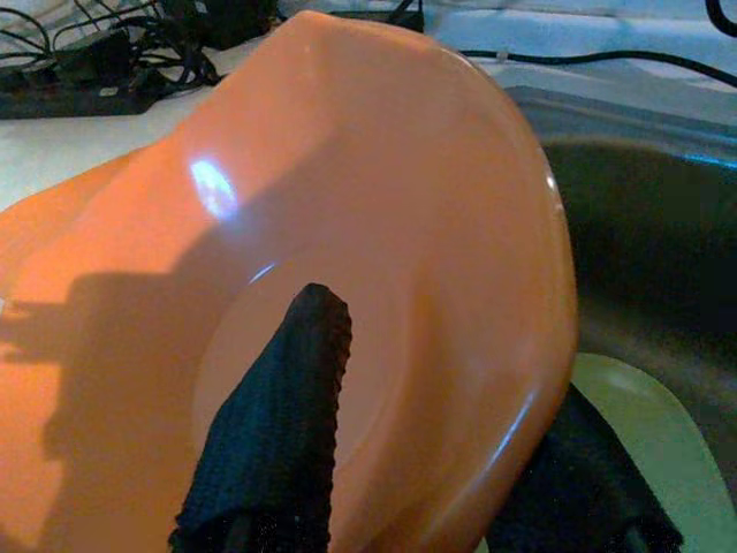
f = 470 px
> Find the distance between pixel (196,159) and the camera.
It's roughly 186 millimetres from the lens.
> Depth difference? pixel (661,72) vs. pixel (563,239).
Estimated 288 millimetres.
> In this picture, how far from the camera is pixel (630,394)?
309 millimetres or so.
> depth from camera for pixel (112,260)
About 183 millimetres.
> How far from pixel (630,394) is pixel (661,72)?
247 millimetres
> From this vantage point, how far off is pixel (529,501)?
That's 62 millimetres.
